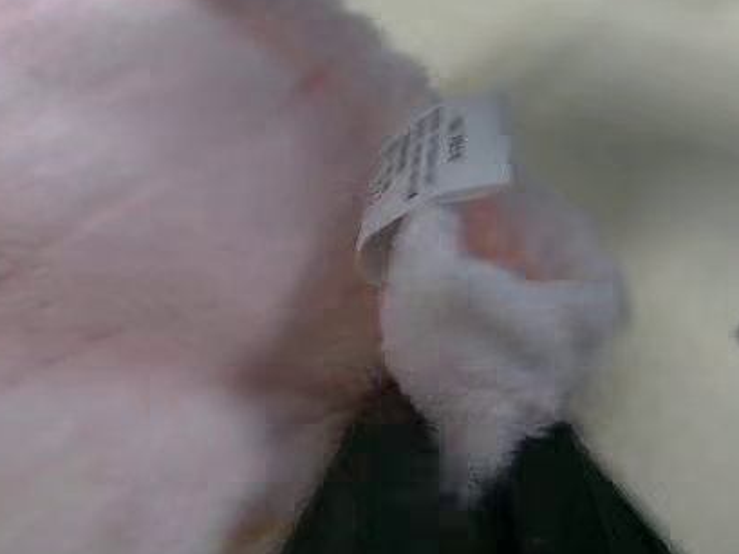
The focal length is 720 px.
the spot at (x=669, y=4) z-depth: 11.2 in
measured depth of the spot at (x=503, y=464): 2.7 in
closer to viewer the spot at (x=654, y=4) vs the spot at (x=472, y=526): The spot at (x=472, y=526)
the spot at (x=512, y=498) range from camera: 2.7 in
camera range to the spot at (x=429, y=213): 3.2 in
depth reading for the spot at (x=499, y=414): 2.8 in
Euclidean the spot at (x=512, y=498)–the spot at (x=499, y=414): 0.3 in
